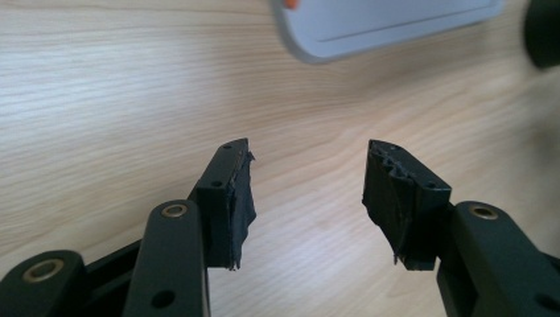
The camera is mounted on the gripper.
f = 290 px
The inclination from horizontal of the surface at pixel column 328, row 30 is 2 degrees.
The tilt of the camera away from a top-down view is 28 degrees.
